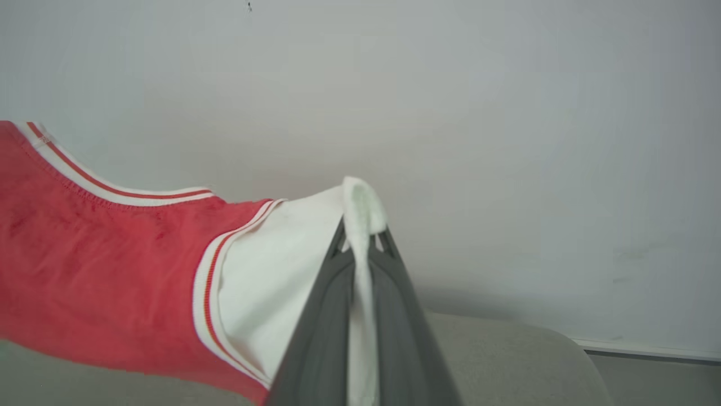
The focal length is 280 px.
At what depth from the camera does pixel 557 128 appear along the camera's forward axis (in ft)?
1.243

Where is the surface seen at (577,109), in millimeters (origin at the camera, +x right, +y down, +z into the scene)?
(290, -122, 359)

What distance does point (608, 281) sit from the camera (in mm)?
556

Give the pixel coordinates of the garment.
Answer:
(101,264)

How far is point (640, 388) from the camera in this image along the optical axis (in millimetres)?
676

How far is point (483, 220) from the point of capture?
0.499m

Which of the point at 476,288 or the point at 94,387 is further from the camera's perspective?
the point at 476,288

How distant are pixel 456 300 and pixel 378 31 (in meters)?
0.598

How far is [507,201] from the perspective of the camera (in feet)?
1.529

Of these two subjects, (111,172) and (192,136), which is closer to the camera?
(192,136)

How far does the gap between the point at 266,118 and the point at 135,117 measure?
25.0 centimetres

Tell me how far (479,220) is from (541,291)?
267 mm

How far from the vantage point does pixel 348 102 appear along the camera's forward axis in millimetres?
404

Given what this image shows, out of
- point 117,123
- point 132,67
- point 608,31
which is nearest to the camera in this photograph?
point 608,31

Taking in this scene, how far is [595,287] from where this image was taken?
22.53 inches

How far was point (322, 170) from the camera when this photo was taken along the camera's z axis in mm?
483

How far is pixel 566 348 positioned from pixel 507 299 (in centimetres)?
15.7

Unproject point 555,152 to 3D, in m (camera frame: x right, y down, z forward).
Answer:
(0.288, -0.071, 0.401)
